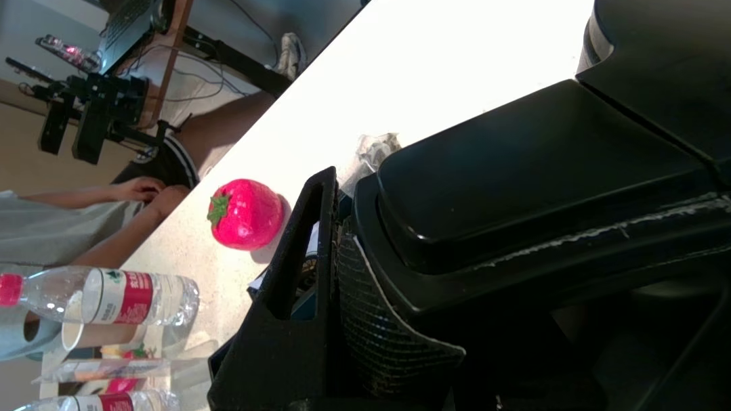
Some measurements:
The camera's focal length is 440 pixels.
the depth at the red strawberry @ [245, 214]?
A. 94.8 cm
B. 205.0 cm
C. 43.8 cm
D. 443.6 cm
C. 43.8 cm
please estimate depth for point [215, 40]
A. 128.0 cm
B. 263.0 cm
A. 128.0 cm
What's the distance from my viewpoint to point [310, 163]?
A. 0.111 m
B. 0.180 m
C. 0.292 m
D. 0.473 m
D. 0.473 m
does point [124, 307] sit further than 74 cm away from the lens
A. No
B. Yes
A. No
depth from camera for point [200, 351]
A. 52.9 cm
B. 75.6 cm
A. 52.9 cm
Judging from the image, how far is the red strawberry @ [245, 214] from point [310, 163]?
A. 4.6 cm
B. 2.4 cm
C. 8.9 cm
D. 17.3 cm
C. 8.9 cm
